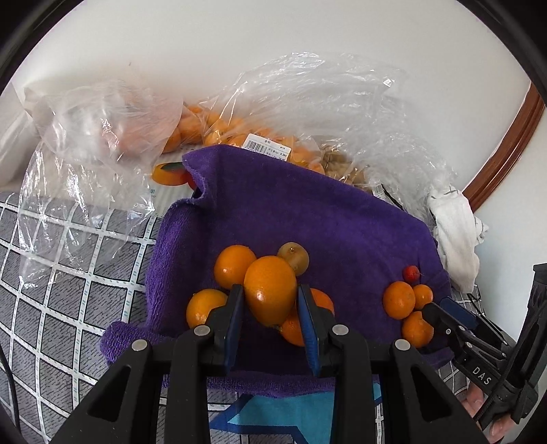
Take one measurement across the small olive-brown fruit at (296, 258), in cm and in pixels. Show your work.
Actual span ~ 2.7 cm
Opposite edges: (283, 244), (306, 269)
Apparent span = sqrt((306 - 283)**2 + (269 - 244)**2) = 34 px
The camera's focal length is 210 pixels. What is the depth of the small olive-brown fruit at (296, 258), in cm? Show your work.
Depth = focal length * actual span / apparent span = 210 * 2.7 / 34 = 16.7 cm
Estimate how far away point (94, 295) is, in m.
0.112
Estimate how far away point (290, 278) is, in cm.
11.5
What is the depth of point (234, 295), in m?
0.102
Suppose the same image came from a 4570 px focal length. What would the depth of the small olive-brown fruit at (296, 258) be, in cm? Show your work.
Depth = focal length * actual span / apparent span = 4570 * 2.7 / 34 = 362.9 cm
